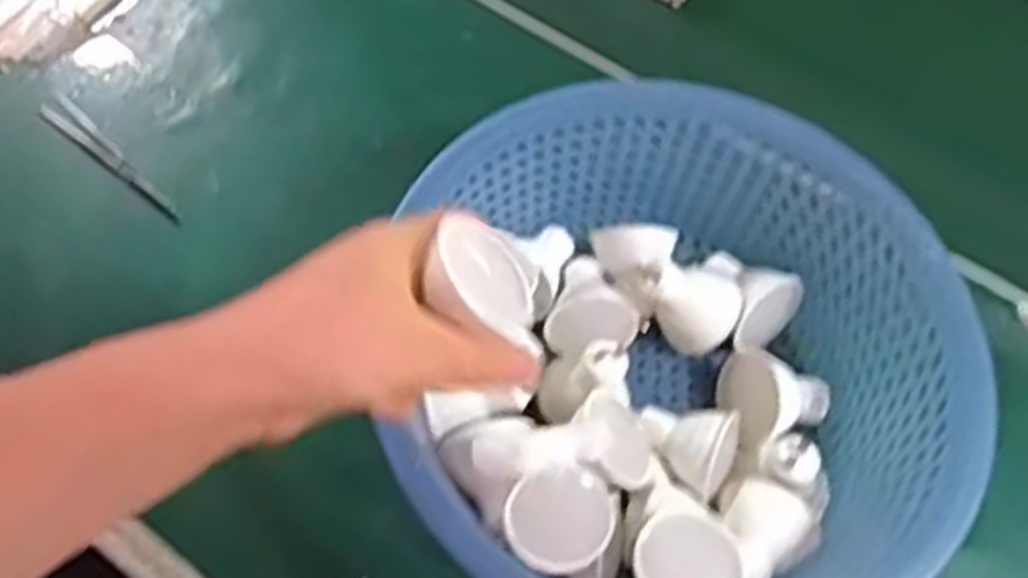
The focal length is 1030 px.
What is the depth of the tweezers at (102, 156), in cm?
64.1
